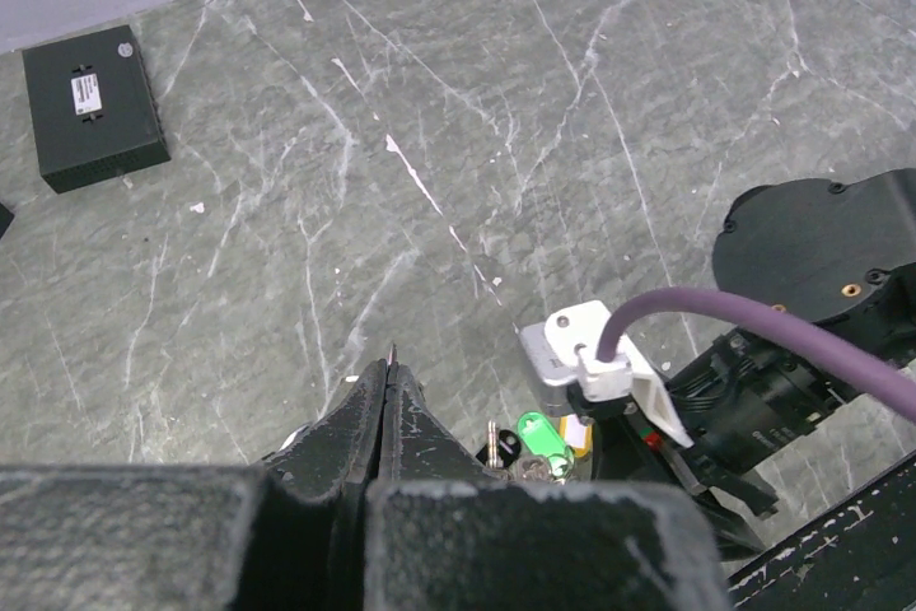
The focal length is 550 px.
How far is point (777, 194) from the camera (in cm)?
20.5
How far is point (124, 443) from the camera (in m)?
0.381
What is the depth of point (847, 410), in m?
0.398
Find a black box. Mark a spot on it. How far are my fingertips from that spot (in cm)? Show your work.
Where the fingertips would meet: pixel (390, 373), depth ≈ 14.9 cm
Black box: pixel (98, 133), depth ≈ 46.9 cm
Forward = object depth − fingertip depth = 46.9 − 14.9 = 32.0 cm
Right of the fingertips ≈ -26.5 cm
Down from the fingertips ≈ -16.9 cm
Total distance = √(forward² + right² + down²) = √(32.0² + (-26.5)² + (-16.9)²) = 44.9 cm
